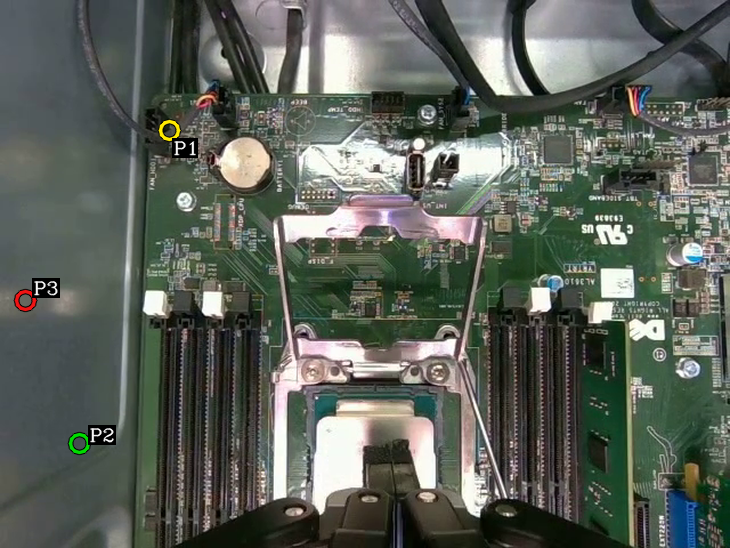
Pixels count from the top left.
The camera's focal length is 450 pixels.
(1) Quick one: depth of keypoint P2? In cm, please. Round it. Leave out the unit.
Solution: 14
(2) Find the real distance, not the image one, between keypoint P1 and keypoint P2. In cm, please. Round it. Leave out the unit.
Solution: 11
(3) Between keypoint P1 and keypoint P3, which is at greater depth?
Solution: keypoint P1
